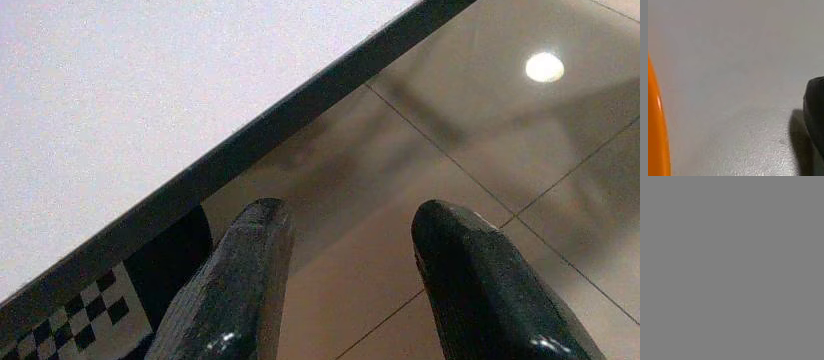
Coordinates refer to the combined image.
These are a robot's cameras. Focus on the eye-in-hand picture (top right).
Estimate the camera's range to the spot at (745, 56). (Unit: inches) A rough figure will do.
Looks like 5 inches.
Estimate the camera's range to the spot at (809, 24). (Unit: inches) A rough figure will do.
Looks like 5 inches.
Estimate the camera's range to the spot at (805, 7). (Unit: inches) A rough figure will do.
Looks like 5 inches.
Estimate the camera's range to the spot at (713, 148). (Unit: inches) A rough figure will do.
Looks like 4 inches.
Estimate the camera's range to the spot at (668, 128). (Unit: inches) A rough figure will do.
Looks like 4 inches.
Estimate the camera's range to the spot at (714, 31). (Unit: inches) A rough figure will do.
Looks like 5 inches.
